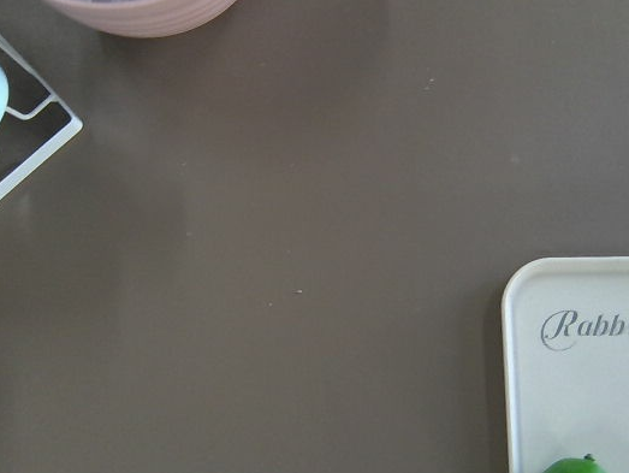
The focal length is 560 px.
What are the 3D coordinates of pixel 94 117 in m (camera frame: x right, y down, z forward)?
(-0.164, -0.089, 0.428)

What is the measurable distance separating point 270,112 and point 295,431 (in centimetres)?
23.0

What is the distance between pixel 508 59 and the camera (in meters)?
0.421

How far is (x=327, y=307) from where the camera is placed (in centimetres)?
39.2

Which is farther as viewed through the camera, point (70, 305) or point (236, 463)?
point (70, 305)

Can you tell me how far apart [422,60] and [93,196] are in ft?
0.866

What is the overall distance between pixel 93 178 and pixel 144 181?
3.8cm

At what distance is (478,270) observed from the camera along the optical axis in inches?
15.42

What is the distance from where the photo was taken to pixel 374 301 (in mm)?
391

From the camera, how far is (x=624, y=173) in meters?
0.400

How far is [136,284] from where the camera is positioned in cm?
40.2

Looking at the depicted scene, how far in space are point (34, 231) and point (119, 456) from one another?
17.1 cm

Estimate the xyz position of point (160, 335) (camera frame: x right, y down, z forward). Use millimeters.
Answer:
(-107, 69, 394)

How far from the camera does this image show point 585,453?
1.190 ft

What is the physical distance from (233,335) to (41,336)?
0.135 m

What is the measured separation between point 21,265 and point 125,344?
96mm

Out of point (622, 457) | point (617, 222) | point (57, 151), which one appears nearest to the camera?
point (622, 457)

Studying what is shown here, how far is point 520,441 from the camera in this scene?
365 mm

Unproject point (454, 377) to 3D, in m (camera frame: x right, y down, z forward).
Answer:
(0.096, 0.097, 0.378)

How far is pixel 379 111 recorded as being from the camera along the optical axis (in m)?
0.418

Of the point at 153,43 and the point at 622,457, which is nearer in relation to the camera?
the point at 622,457

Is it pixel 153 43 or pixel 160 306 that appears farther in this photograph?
pixel 153 43

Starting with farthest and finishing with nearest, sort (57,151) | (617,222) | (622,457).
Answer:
(57,151), (617,222), (622,457)
